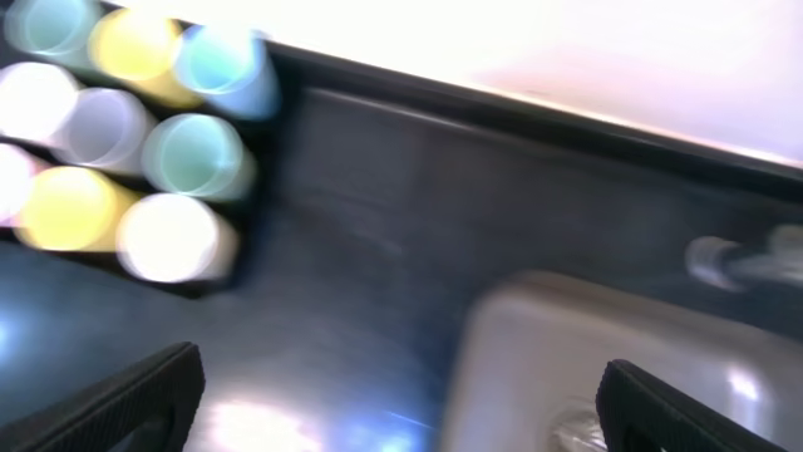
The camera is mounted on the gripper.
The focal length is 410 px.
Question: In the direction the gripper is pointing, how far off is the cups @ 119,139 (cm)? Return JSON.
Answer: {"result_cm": 29.7}

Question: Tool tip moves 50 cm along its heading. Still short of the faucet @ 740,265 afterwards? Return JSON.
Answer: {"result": false}

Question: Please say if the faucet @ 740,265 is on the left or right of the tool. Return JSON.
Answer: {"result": "right"}

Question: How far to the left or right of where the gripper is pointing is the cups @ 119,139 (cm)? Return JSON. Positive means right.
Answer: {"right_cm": -26.5}

